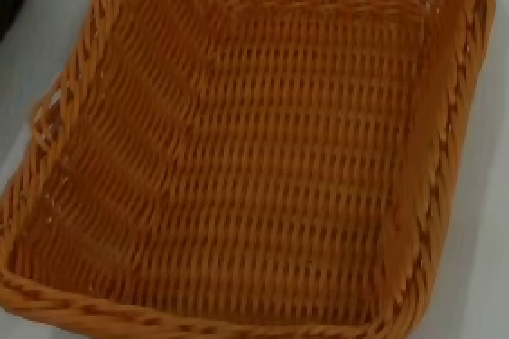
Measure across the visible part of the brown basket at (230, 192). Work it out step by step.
True span ≈ 18.9 cm
Opposite edges: (71, 60), (461, 145)
Apparent span = √((461 − 71)² + (145 − 60)²) = 399 px
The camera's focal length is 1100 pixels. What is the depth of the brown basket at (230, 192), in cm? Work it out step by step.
Distance = focal length × true span ÷ apparent span = 1100 × 18.9 ÷ 399 = 52.1 cm
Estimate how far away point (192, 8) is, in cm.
60.0
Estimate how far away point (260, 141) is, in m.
0.571
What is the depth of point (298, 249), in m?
0.535
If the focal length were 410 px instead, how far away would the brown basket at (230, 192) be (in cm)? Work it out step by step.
Distance = focal length × true span ÷ apparent span = 410 × 18.9 ÷ 399 = 19.4 cm
